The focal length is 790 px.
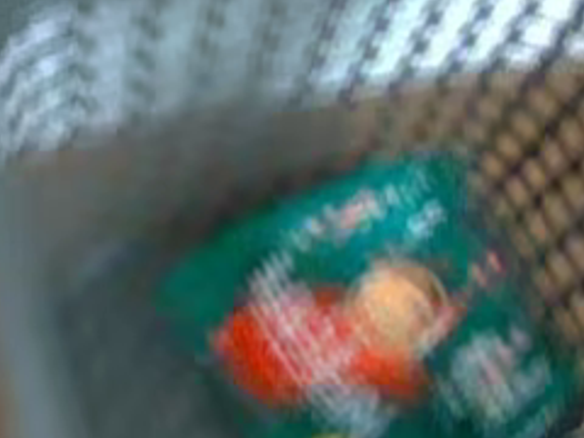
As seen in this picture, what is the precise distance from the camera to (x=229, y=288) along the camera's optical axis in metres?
0.540

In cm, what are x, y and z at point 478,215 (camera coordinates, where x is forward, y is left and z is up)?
(60.4, -13.8, 0.2)

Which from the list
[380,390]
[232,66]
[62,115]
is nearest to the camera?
[62,115]

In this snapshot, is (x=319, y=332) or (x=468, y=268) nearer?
(x=319, y=332)

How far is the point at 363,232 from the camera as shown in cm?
56.5

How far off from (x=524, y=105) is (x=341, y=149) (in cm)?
13.2

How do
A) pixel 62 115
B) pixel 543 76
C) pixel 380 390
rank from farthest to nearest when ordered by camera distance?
1. pixel 543 76
2. pixel 380 390
3. pixel 62 115

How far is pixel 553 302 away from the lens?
58.3 centimetres

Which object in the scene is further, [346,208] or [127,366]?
[346,208]

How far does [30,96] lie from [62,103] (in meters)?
0.022

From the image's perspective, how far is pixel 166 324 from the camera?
0.531 metres

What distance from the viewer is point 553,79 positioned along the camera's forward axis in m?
0.561

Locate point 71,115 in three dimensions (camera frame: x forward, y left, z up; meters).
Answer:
(0.413, 0.116, 0.054)

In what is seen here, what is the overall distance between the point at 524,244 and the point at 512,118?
0.311ft

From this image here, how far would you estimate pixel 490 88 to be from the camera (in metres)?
0.565

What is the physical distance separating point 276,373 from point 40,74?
0.777 feet

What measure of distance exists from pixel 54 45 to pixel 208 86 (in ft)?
0.330

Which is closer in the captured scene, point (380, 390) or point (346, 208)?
point (380, 390)

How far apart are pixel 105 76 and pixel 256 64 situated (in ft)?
0.287

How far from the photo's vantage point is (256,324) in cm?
51.9

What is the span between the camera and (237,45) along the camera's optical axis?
428 mm

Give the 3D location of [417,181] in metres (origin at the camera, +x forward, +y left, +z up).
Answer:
(0.592, -0.091, 0.027)

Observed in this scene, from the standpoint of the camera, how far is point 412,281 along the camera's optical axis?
55.2 cm
